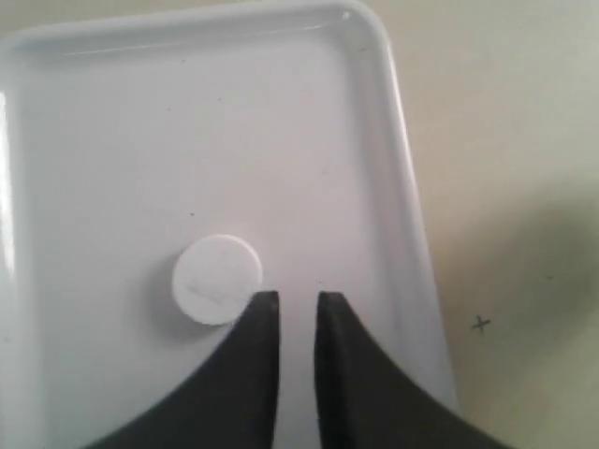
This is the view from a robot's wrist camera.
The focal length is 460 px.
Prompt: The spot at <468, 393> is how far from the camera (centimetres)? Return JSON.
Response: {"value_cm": 21.0}

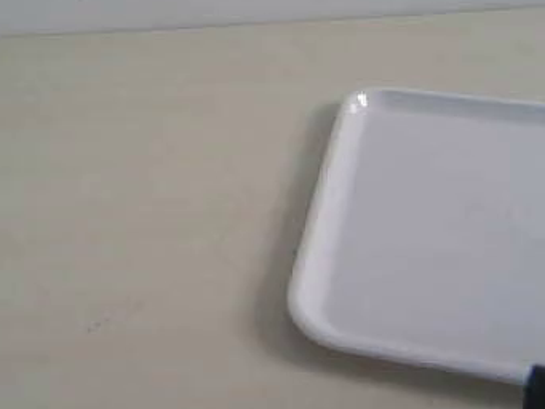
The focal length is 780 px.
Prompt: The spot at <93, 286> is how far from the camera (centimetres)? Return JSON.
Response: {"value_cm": 40.8}

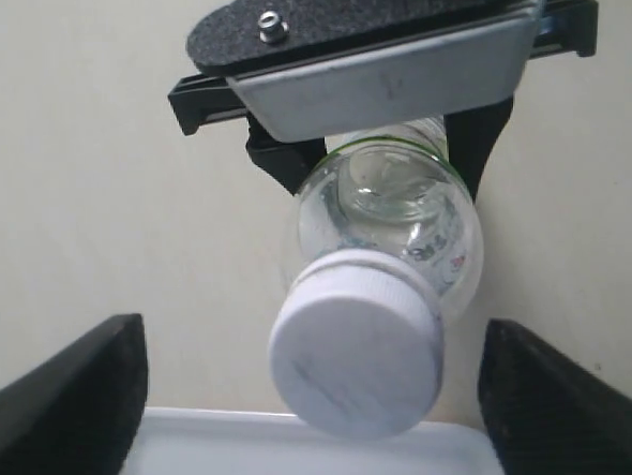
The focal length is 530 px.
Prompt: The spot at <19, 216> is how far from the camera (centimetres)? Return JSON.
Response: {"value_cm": 41.5}

